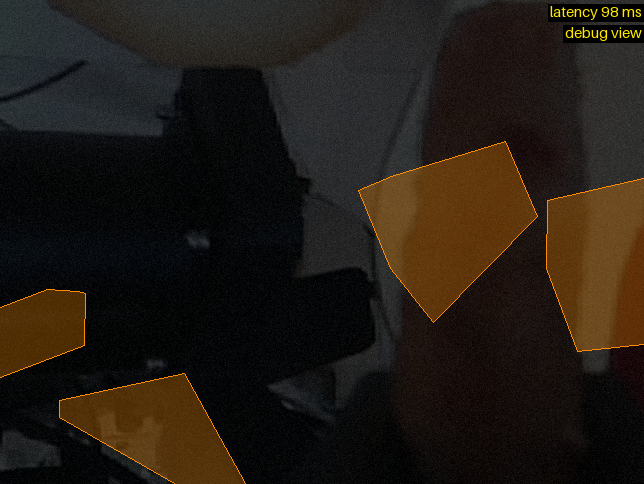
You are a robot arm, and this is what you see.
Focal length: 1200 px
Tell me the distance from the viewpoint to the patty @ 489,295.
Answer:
9.9 cm or so.
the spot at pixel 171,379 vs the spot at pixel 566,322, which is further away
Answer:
That would be the spot at pixel 171,379.
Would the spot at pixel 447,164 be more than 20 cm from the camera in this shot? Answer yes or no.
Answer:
No
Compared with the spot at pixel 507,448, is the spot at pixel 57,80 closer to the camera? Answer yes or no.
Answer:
No
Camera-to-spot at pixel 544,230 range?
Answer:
Somewhere near 10.0 cm.
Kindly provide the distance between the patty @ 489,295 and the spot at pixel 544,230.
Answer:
I'd say 0.7 cm.
